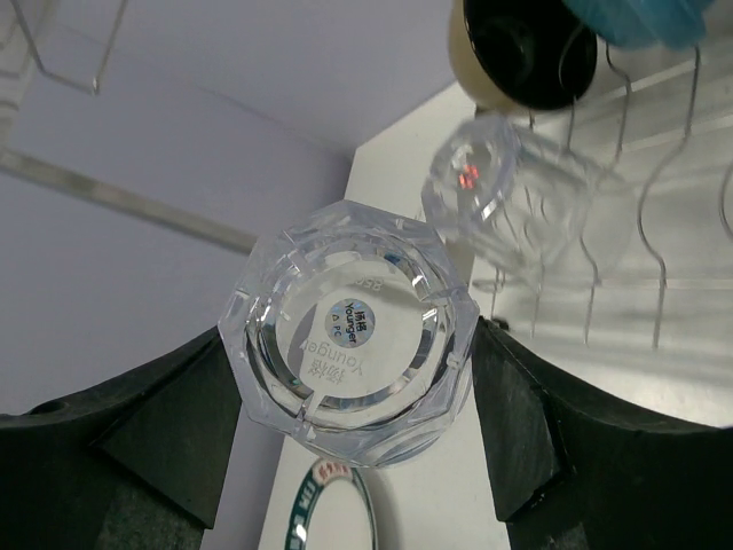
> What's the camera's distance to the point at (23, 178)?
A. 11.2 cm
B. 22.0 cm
B
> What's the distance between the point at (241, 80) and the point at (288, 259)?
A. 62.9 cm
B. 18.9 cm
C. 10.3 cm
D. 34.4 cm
A
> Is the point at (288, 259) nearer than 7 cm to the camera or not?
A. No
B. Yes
A
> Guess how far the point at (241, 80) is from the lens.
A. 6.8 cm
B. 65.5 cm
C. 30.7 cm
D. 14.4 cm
B
